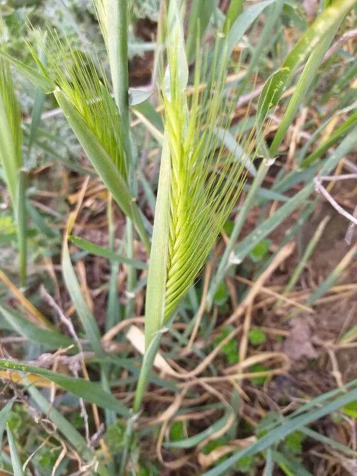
- Checking: how far is the spot at pixel (x=172, y=228) from my camera right now (cm)? Round it. Don't use digits.
- Nineteen centimetres.
- i need the depth for the green barley ear near (x=92, y=119)
In cm, please. Round it. Don't use digits.
- Twenty centimetres.
- Let me know the depth of the grass blade near (x=103, y=164). In cm, please. Round it. Don't use digits.
- Twenty-one centimetres.
- Distance of the spot at pixel (x=116, y=8) from the lens (cm)? Round it. Don't use digits.
- Nineteen centimetres.
